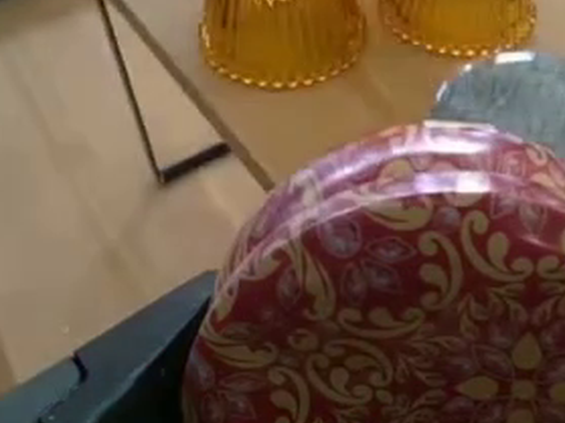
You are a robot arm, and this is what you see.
* **nearer to lens (the point at (325, 71) / the red-pink patterned holder at (452, 332)):** The red-pink patterned holder at (452, 332).
* **measured depth of the point at (134, 274):** 38.4 cm.
* **the point at (266, 272) depth (from camera):** 7.1 cm.
* **the point at (254, 79) depth value:** 25.4 cm.
* **distance camera to the point at (270, 421):** 7.5 cm.
* **the point at (134, 411) depth from viewpoint:** 7.2 cm.
* **3D distance between the point at (134, 274) and the red-pink patterned holder at (452, 332):** 33.1 cm.
* **the point at (401, 251) depth:** 6.7 cm.
